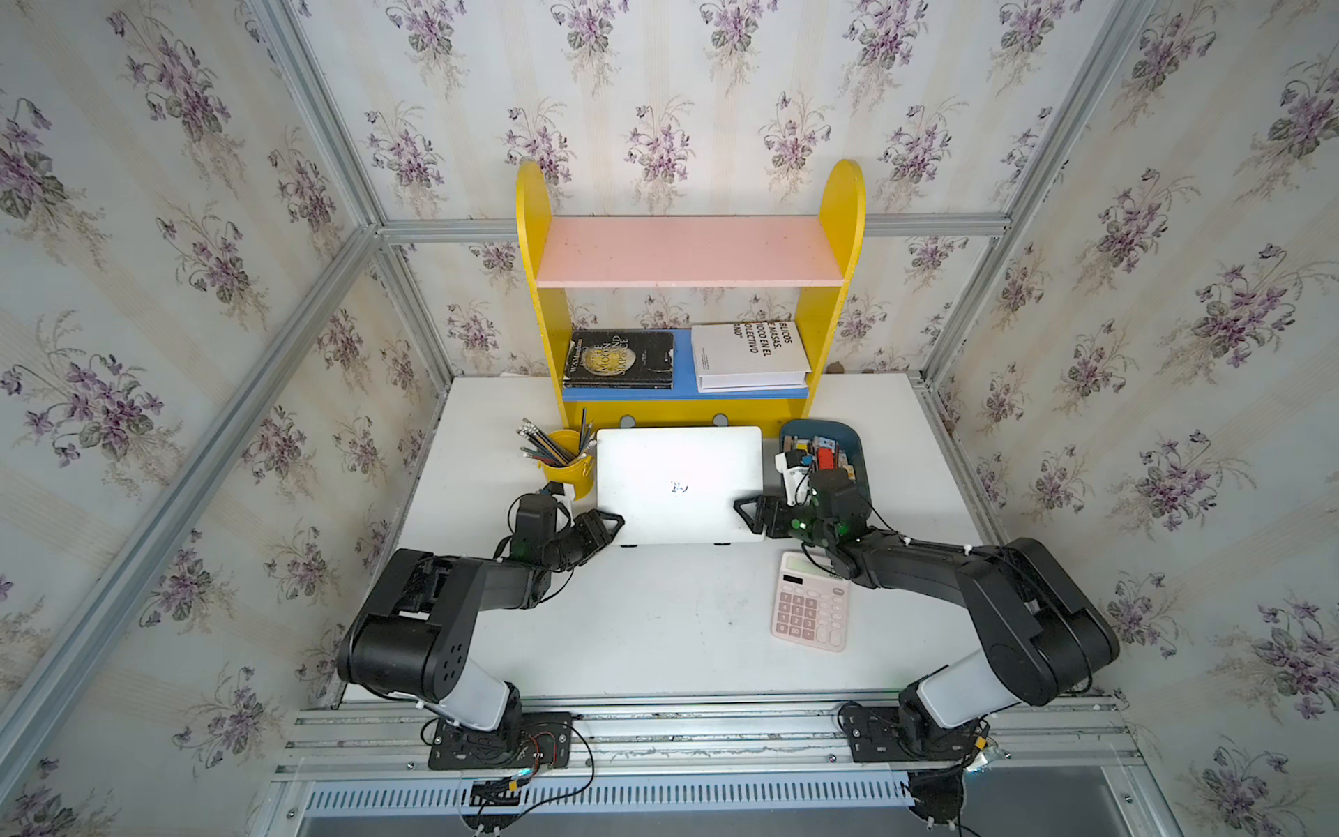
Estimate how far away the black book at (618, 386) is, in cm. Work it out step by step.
Actual span: about 20.9 cm
Endpoints: (565, 387), (672, 386)
Apparent span = sqrt((672 - 565)^2 + (387 - 386)^2) = 107 px
Focal length: about 510 px
Distance from the camera = focal length * actual span / apparent span = 510 * 20.9 / 107 = 99.6 cm
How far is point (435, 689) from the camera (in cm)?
44.3
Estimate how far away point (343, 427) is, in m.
0.90
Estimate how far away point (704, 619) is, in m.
0.86
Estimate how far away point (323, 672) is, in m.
0.83
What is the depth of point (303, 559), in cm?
79.5
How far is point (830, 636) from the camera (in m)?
0.83
